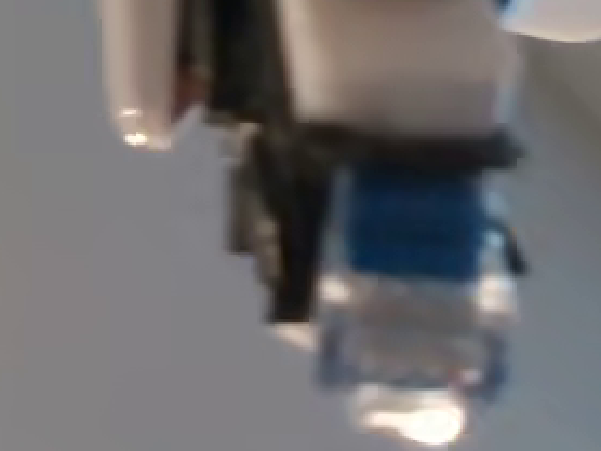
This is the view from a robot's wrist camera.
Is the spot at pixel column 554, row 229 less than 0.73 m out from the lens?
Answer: No
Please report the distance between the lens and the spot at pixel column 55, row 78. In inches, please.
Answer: 60.8 in
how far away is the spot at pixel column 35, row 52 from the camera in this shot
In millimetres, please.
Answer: 1547 mm
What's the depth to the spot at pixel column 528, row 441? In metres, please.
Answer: 1.636 m
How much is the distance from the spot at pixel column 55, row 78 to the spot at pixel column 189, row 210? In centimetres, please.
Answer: 22.2 cm
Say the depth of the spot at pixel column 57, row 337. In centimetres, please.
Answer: 147.1 cm
